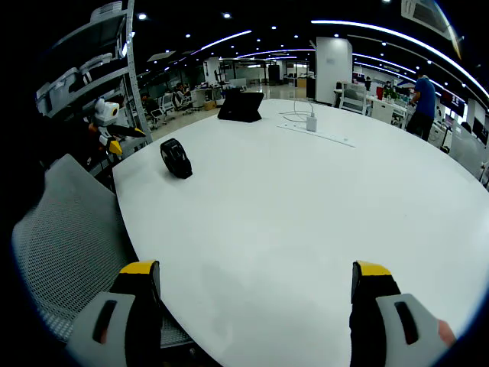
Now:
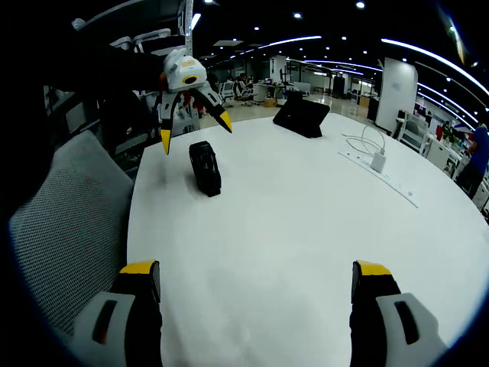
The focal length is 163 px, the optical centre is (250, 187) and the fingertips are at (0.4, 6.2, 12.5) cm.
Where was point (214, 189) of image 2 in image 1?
[187, 171]
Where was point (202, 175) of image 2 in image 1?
[175, 164]
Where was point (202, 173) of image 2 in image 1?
[175, 162]
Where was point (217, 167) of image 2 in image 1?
[186, 155]
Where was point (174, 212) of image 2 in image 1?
[158, 204]
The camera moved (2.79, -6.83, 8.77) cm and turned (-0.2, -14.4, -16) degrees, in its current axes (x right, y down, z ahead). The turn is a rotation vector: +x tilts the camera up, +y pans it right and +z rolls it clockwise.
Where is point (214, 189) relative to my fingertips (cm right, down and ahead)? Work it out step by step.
Match in image 1: (187, 171)
Lens distortion: too large to triangulate
Estimated depth ≈ 30.1 cm
Right of the camera ≈ -6.8 cm
Down from the camera ≈ 0.4 cm
Offset = (right, down, depth) − fingertips = (-6.8, 0.4, 30.1) − (0.4, 6.2, 12.5) = (-7.2, -5.8, 17.6) cm
Between the fingers? no
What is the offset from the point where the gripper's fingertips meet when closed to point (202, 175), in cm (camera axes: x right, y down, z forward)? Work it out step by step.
Match in image 1: (175, 164)
Lens distortion: too large to triangulate
Estimated depth ≈ 28.5 cm
Right of the camera ≈ -8.8 cm
Down from the camera ≈ -2.2 cm
Offset = (right, down, depth) − fingertips = (-8.8, -2.2, 28.5) − (0.4, 6.2, 12.5) = (-9.2, -8.4, 16.0) cm
Between the fingers? no
